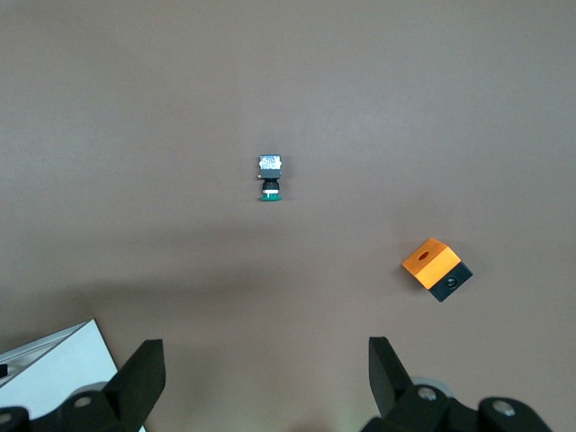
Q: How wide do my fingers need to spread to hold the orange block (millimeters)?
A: It measures about 70 millimetres.
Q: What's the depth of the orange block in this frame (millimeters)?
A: Estimated at 562 millimetres.
